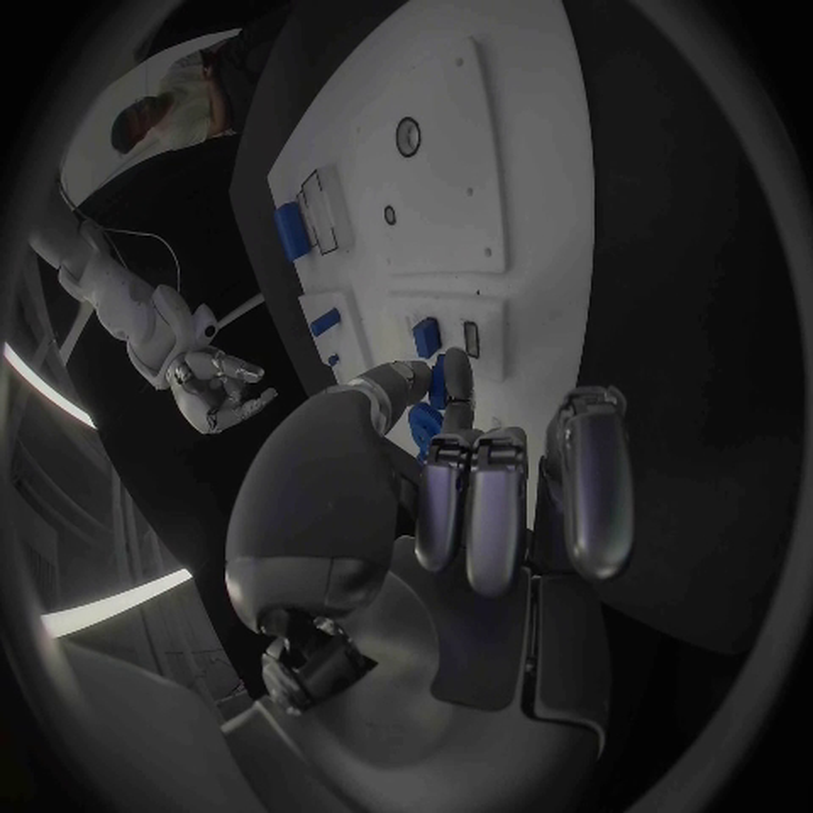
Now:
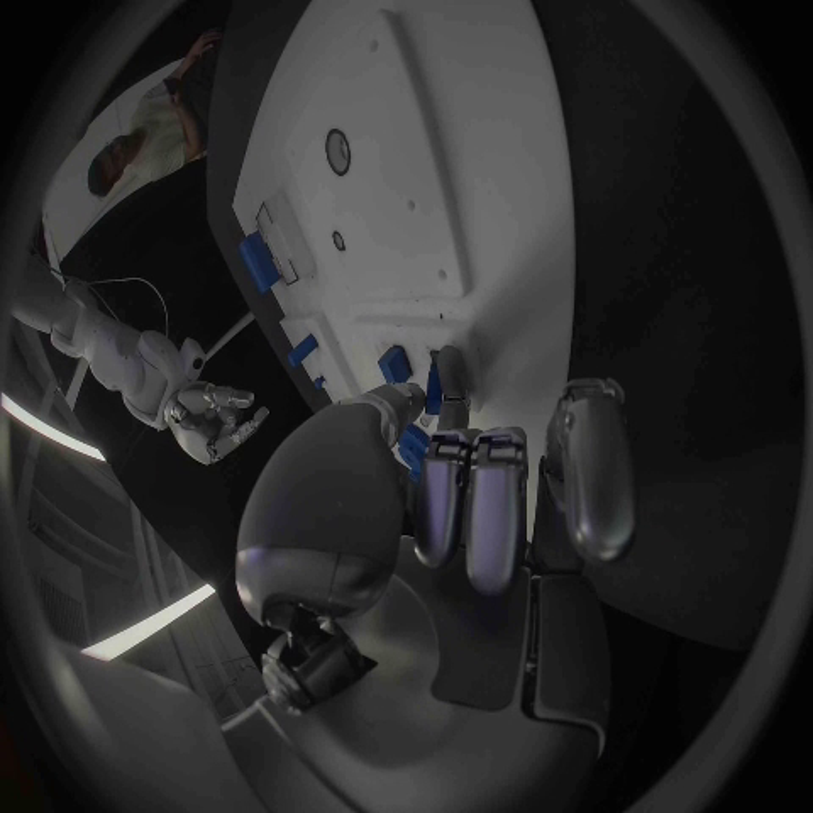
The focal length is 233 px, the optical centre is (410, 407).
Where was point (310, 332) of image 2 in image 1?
[334, 306]
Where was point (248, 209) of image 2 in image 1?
[286, 181]
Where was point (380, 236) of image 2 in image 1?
[434, 214]
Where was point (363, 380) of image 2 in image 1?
[380, 356]
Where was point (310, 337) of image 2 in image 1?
[333, 312]
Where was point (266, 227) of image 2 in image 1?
[311, 195]
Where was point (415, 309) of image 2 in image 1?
[453, 285]
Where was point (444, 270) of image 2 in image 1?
[490, 248]
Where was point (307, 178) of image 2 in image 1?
[368, 155]
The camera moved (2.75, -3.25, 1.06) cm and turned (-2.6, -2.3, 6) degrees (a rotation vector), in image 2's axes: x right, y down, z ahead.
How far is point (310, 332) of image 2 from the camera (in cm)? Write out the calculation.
In image 1: (334, 306)
Lens distortion: too large to triangulate
Depth ≈ 27.4 cm
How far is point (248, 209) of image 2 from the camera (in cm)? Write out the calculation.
In image 1: (286, 181)
Lens distortion: too large to triangulate
Depth ≈ 21.9 cm
